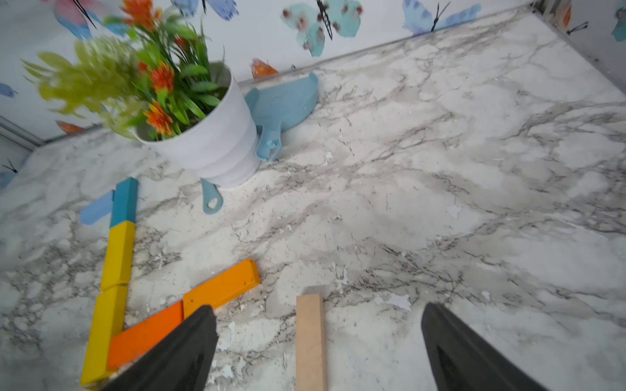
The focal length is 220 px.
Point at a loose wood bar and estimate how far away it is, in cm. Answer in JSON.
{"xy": [310, 354], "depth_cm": 19.5}
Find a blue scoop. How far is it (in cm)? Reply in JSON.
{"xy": [284, 101], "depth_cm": 39.0}
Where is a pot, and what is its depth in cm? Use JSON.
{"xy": [217, 141], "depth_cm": 24.7}
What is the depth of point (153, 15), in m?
0.180
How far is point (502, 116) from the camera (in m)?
0.274
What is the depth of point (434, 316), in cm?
9.3
